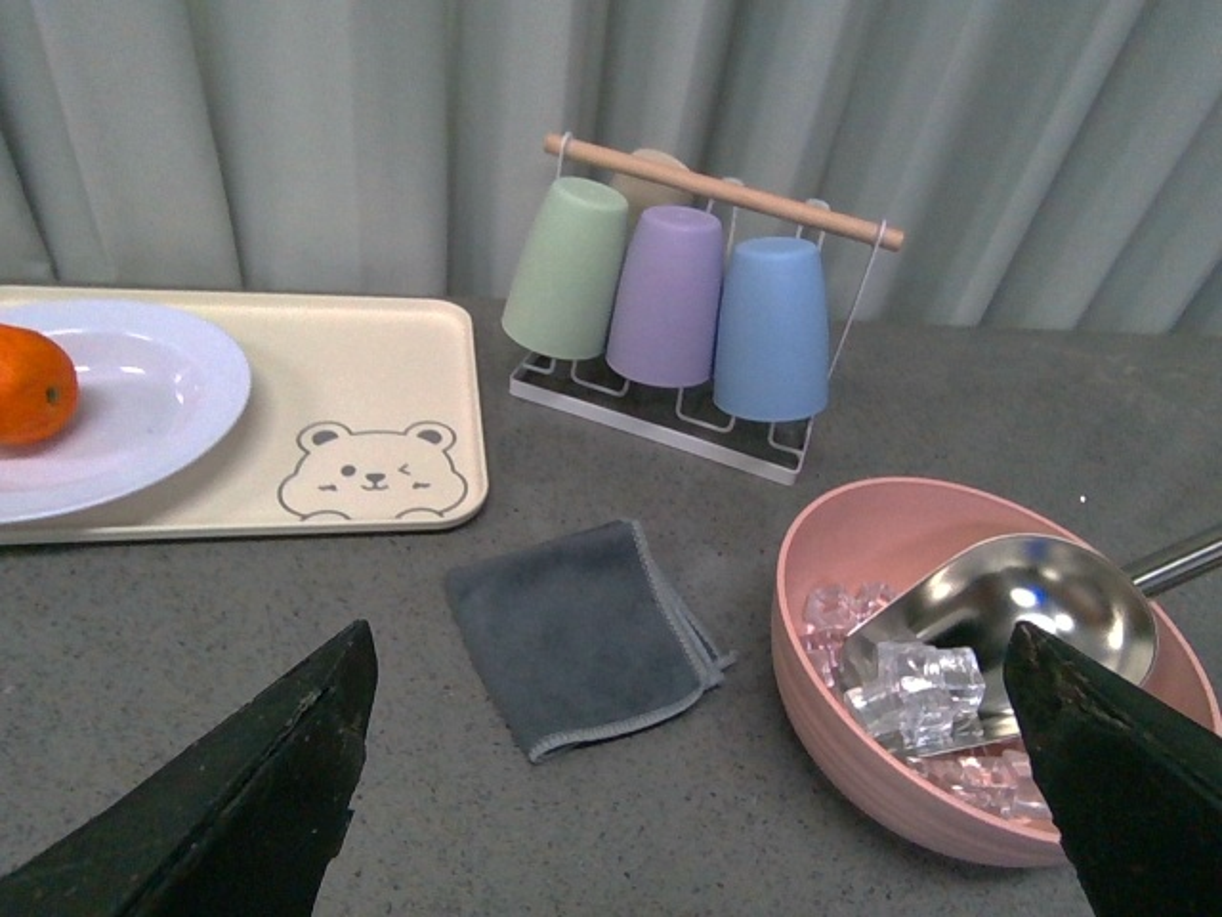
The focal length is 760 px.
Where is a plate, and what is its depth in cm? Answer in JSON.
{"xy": [144, 413], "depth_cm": 51.2}
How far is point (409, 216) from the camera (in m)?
0.640
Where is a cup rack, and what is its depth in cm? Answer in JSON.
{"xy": [747, 197], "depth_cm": 51.9}
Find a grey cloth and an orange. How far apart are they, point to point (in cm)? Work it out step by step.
Grey cloth: pixel (585, 629), depth ~ 41.9 cm
Orange: pixel (31, 384), depth ~ 44.2 cm
Difference across the image ~ 35.4 cm
Depth difference = 44.2 - 41.9 = 2.3 cm
Straight-line distance = sqrt(difference across the image**2 + depth difference**2) = sqrt(35.4**2 + 2.3**2) = 35.5 cm
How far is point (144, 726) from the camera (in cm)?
35.0
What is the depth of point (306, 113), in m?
0.571
